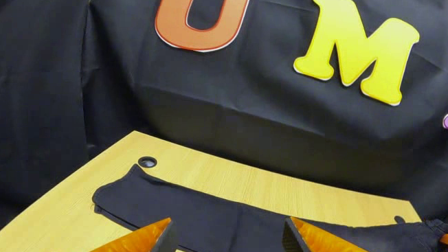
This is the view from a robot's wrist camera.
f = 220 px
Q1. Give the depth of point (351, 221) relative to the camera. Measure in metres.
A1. About 0.473 m from the camera.

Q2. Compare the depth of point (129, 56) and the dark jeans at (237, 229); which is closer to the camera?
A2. the dark jeans at (237, 229)

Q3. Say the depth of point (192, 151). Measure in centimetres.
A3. It's 69.7 cm away.

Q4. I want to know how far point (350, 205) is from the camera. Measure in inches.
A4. That's 21.6 in.

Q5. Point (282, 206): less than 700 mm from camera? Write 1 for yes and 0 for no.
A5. 1

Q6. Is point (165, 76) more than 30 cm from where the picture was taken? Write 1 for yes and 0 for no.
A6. 1

